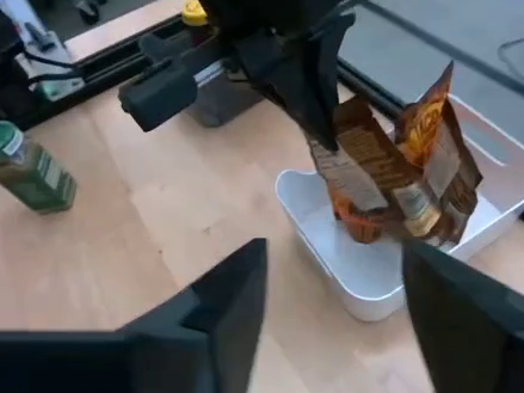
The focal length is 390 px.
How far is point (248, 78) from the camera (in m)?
0.202
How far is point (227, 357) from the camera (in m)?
0.067
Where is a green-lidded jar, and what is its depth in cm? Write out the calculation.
Position in the image: (22, 165)
Opposite edges: (5, 187), (43, 148)
Size in the image = sqrt((43 - 5)^2 + (187 - 148)^2) = 54 px
True size: about 5.4 cm
Distance = focal length * true size / size in the image = 390 * 5.4 / 54 = 39.0 cm
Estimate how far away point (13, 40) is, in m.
0.465
